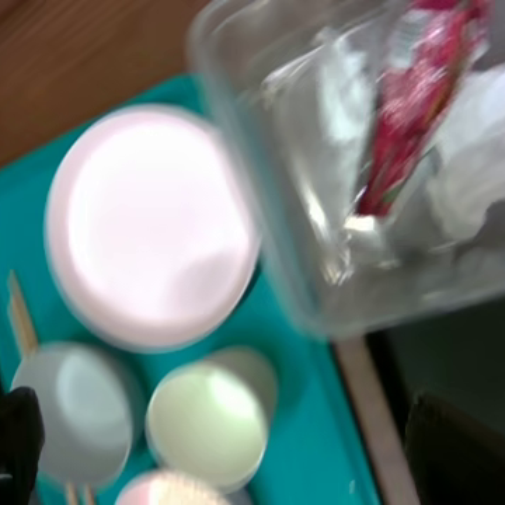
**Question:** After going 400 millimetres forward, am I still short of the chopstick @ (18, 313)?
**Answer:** No.

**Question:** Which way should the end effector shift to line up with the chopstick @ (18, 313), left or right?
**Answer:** Left.

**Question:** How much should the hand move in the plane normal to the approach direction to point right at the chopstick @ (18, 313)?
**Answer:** Left 194 millimetres, then down 161 millimetres.

